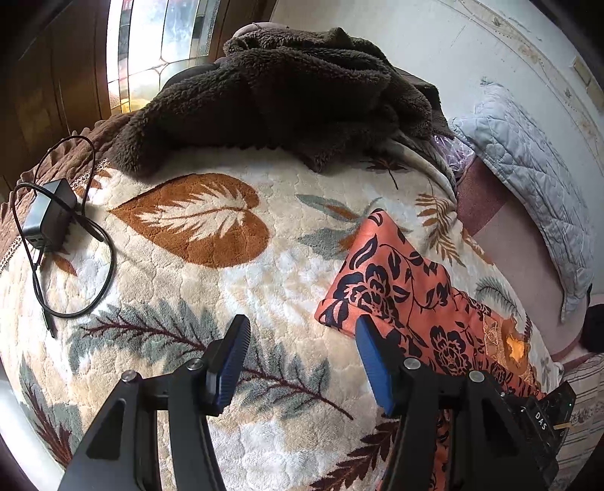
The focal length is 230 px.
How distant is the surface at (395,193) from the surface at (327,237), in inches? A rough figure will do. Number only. 7
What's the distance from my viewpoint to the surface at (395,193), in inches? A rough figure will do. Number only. 13
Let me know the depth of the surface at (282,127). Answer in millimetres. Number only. 263
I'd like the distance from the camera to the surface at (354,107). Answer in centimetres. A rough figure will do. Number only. 28
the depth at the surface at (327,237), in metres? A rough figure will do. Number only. 0.25
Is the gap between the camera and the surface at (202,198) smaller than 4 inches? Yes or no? no
